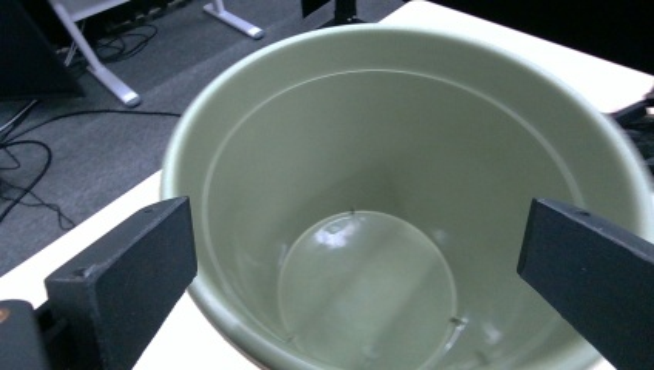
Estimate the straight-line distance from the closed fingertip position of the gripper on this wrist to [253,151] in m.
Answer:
0.127

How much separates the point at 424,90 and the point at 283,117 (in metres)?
0.102

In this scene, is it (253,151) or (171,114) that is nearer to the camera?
(253,151)

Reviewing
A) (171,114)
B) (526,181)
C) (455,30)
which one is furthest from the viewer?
(171,114)

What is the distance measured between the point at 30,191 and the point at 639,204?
1702 mm

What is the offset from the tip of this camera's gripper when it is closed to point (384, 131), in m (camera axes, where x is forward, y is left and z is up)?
(0.147, -0.035, 0.049)

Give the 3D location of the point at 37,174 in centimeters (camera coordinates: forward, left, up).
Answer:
(131.9, 114.9, 4.1)

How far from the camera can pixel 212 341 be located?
0.294 metres

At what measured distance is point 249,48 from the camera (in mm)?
1768

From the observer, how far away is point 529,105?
0.655 feet

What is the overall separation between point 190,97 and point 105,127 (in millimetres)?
383

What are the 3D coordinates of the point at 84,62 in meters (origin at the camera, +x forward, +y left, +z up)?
(1.737, 1.271, 0.643)

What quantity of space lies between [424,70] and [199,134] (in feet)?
0.507

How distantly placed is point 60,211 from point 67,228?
9.3 centimetres

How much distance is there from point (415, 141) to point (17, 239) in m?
1.468

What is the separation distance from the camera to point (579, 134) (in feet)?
0.579

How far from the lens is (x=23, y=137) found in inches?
56.97

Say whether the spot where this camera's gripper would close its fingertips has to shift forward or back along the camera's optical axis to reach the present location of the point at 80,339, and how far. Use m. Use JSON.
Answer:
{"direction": "back", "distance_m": 0.060}

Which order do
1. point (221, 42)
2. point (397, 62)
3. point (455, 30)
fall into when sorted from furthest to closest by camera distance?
point (221, 42)
point (455, 30)
point (397, 62)

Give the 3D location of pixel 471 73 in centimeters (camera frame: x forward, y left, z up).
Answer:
(21.7, -9.4, 7.3)

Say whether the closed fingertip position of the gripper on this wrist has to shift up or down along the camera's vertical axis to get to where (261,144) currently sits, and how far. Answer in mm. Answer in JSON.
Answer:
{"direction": "up", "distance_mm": 35}

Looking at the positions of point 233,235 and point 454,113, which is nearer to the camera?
point 233,235

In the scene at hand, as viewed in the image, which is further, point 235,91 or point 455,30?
point 455,30

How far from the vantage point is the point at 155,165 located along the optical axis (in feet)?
4.336

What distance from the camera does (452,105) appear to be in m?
0.232

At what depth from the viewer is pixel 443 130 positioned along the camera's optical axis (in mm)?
244

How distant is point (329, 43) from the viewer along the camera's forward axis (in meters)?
0.224
